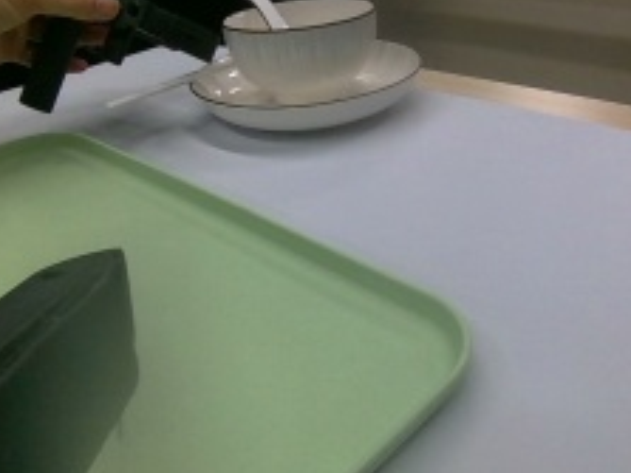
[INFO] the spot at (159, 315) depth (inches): 10.8
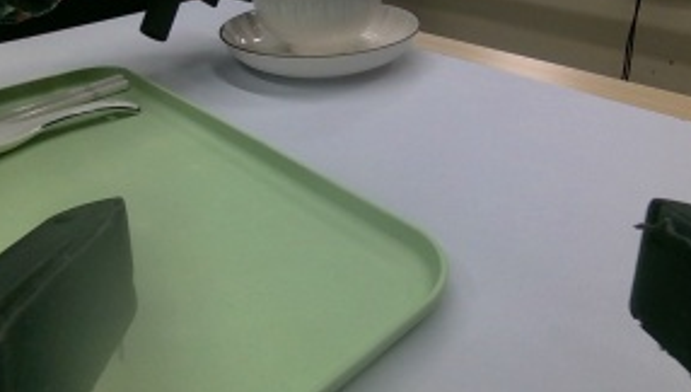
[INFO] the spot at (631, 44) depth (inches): 55.1
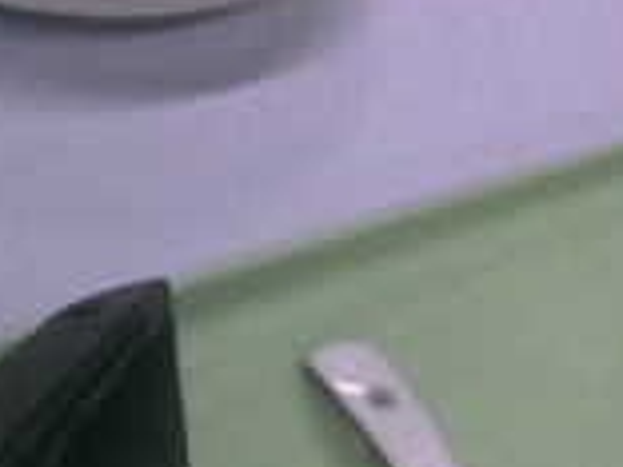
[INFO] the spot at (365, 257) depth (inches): 8.1
